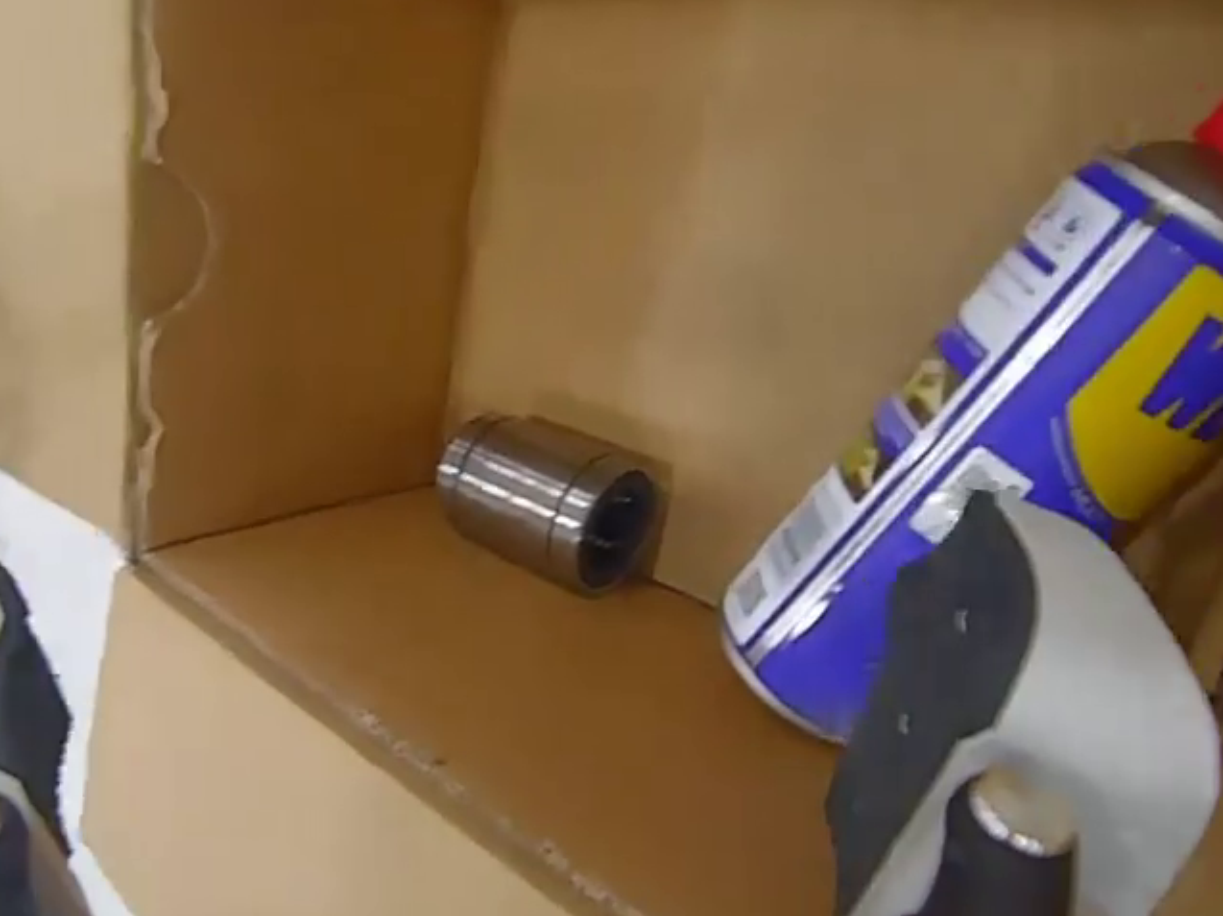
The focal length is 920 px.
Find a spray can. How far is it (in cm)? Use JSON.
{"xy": [1172, 279], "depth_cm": 18.0}
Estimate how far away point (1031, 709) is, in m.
0.08
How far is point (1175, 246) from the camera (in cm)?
17.8
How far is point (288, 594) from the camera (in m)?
0.31
